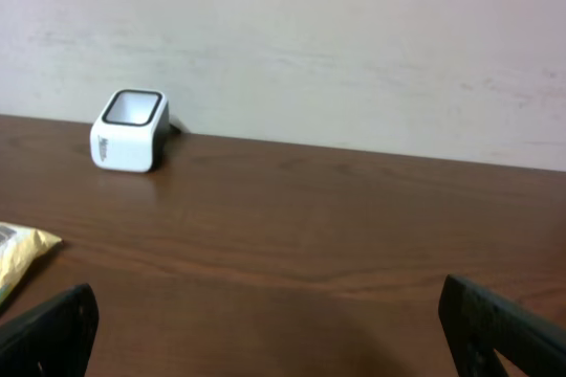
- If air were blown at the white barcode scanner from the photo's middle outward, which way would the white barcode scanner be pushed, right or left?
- Left.
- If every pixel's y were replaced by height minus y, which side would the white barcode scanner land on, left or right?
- Left.
